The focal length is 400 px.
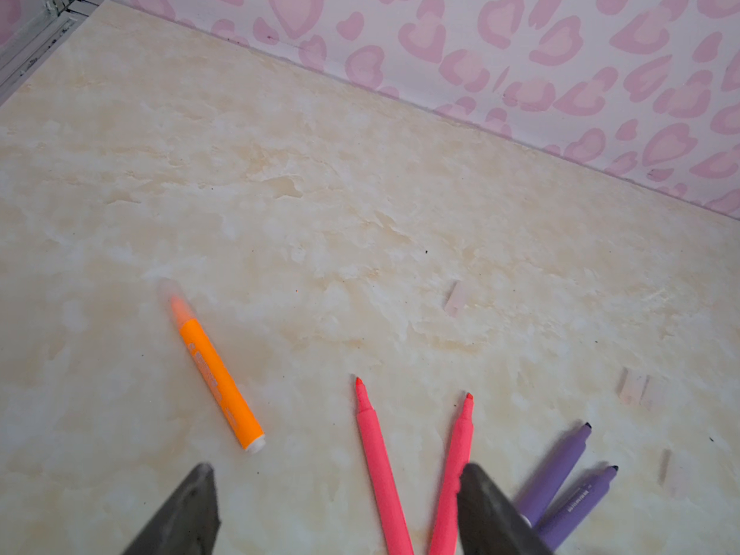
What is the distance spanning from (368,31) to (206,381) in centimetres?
47.3

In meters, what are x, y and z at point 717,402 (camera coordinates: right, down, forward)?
(0.368, 0.123, 0.468)

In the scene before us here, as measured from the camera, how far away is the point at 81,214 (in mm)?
304

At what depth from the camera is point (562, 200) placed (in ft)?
1.89

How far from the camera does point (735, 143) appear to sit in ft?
2.20

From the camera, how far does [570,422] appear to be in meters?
0.38

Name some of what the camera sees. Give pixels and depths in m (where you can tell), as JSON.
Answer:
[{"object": "clear cap", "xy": [168, 290]}, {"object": "loose caps", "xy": [456, 298], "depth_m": 0.407}]

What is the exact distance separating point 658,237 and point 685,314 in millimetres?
128

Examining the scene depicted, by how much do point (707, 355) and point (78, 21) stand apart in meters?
0.82

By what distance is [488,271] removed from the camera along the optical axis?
44.6cm

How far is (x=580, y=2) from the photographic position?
51.4cm

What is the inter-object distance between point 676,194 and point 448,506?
726mm

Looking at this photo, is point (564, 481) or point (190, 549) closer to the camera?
point (190, 549)

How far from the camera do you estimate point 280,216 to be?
37.9 cm

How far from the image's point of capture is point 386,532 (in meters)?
0.27

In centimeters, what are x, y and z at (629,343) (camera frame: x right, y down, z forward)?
(28.1, 6.6, 46.8)

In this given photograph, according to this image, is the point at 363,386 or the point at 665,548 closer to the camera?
the point at 363,386

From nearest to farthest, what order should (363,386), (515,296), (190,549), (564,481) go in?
(190,549)
(363,386)
(564,481)
(515,296)
